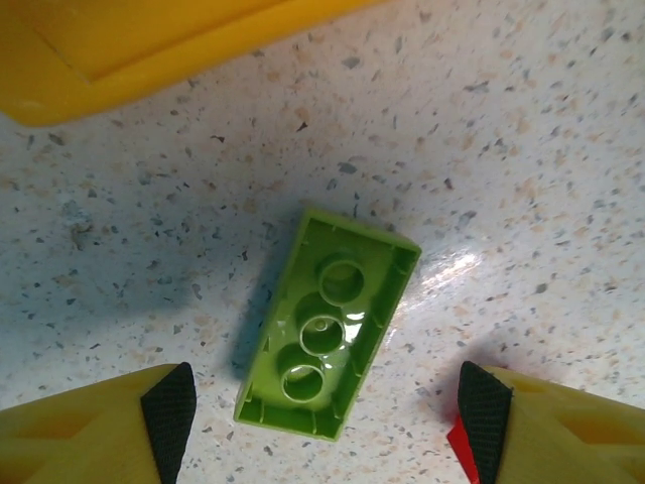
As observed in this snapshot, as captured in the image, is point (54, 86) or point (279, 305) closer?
point (54, 86)

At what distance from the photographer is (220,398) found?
123 millimetres

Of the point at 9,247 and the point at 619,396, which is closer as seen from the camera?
the point at 9,247

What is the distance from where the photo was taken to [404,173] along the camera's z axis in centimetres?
10.8

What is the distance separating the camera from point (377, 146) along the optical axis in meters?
0.105

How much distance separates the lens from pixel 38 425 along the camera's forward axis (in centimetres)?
6.4

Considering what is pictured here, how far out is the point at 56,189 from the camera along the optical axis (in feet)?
0.325

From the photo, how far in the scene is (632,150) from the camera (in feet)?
0.372

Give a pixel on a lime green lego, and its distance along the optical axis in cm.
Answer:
[328,323], 10.9 cm

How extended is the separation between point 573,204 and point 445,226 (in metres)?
0.040

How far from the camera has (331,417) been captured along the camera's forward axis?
11.7 cm

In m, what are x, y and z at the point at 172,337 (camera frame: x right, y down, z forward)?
(-0.044, 0.028, 0.115)

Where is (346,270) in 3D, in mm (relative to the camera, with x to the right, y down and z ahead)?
(6, 8, 105)

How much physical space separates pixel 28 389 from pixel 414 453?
0.126 metres

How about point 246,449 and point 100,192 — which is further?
point 246,449

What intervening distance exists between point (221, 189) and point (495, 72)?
0.079m

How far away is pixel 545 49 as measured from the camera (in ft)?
0.335

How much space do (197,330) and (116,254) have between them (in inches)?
1.22
